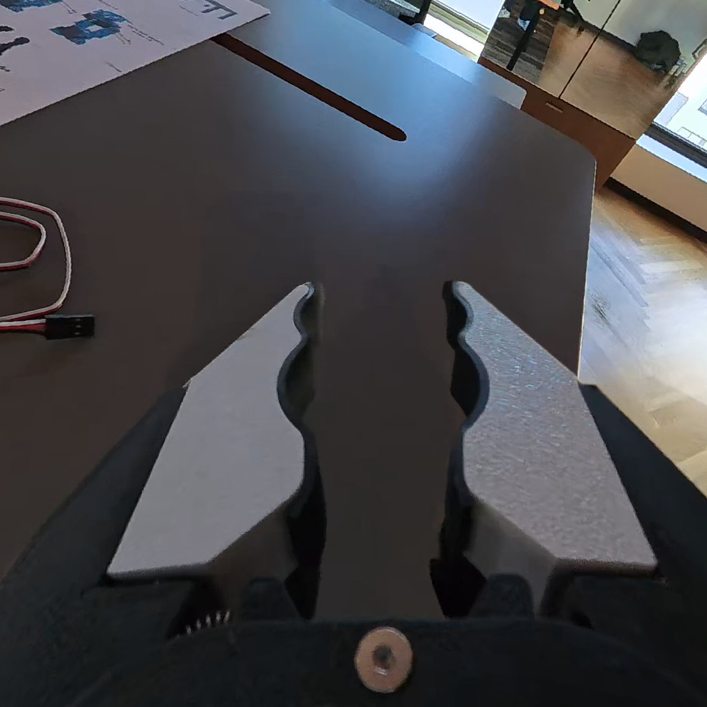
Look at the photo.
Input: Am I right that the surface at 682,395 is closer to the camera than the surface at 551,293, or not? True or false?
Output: false
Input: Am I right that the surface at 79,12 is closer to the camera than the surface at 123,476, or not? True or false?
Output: false
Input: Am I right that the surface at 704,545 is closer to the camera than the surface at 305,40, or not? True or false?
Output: true
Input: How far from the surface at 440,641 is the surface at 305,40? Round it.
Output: about 44cm
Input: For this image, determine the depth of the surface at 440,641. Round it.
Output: about 5cm
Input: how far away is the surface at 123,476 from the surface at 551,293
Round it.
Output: about 26cm
